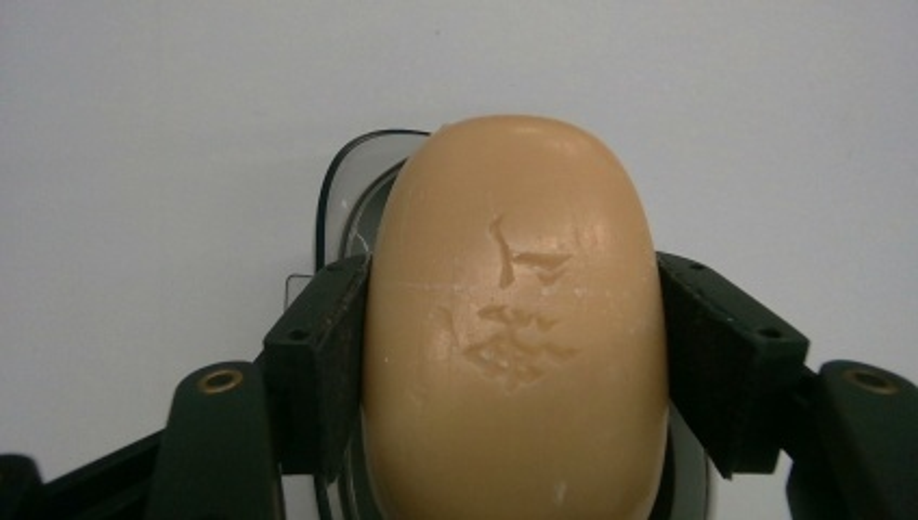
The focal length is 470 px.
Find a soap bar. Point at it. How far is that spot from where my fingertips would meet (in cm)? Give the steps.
Where the fingertips would meet: pixel (501, 268), depth ~ 11.2 cm
Soap bar: pixel (514, 339), depth ~ 7.4 cm
Ahead = object depth - fingertip depth = 7.4 - 11.2 = -3.8 cm
Right of the fingertips ~ -0.1 cm
Down from the fingertips ~ 1.0 cm
Distance = sqrt(ahead**2 + right**2 + down**2) = sqrt((-3.8)**2 + (-0.1)**2 + 1.0**2) = 3.9 cm
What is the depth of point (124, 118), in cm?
19.1
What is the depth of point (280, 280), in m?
0.17
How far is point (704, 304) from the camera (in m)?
0.08
